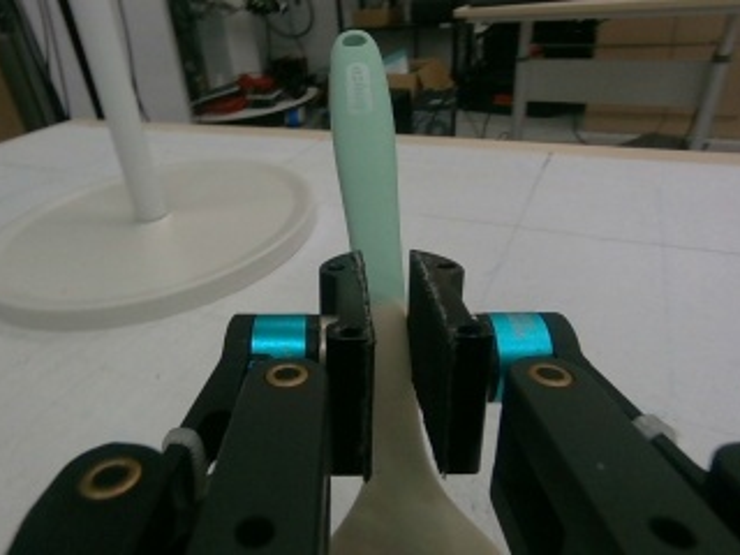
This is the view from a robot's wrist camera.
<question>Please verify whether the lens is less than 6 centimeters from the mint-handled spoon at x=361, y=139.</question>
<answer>No</answer>
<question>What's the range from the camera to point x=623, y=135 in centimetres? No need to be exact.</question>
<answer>Roughly 239 centimeters from the viewpoint.</answer>
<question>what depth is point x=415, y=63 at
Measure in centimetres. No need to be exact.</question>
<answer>I'd say 267 centimeters.</answer>
